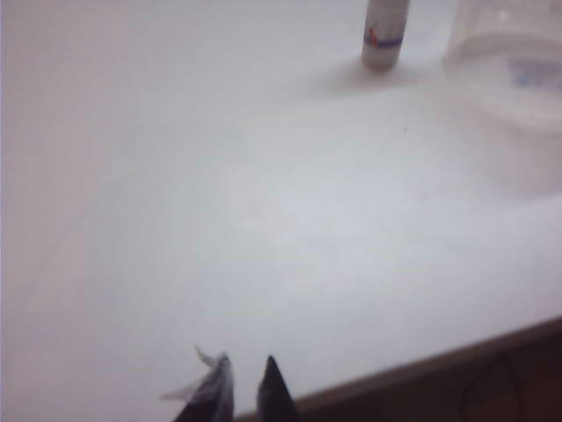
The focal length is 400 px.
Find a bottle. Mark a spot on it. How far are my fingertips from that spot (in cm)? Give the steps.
Where the fingertips would meet: at (249, 372), depth ≈ 9.5 cm
Bottle: at (387, 15), depth ≈ 31.0 cm
Forward = object depth − fingertip depth = 31.0 − 9.5 = 21.5 cm
Right of the fingertips ≈ 8.6 cm
Down from the fingertips ≈ -19.0 cm
Straight-line distance = √(forward² + right² + down²) = √(21.5² + 8.6² + (-19.0)²) = 30.0 cm
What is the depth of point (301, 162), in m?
0.272
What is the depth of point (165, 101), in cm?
31.9
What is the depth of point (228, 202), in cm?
25.1
